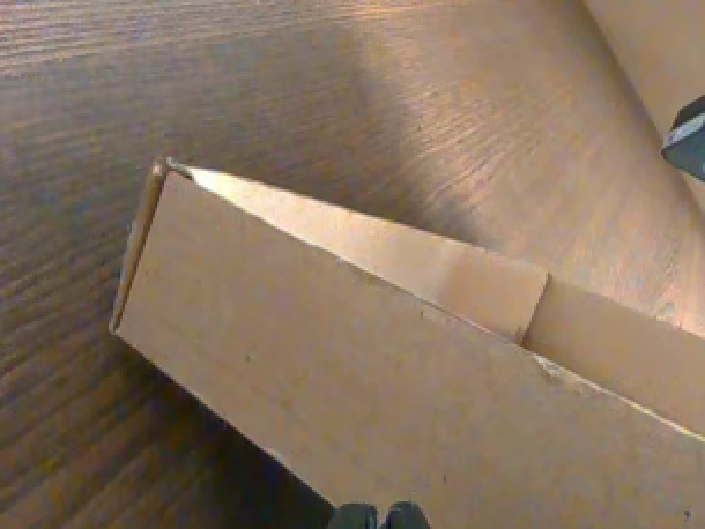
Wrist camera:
[request] Find the depth of pixel (21, 61). Round it. Tell me briefly.
[reply] Around 19 centimeters.
[request] Find the depth of pixel (652, 181). Round it. Tell me briefly.
[reply] Around 70 centimeters.
[request] Find the depth of pixel (137, 12). Round it. Tell me briefly.
[reply] Around 23 centimeters.
[request] Find the depth of pixel (28, 93). Round it. Tell me briefly.
[reply] Around 19 centimeters.
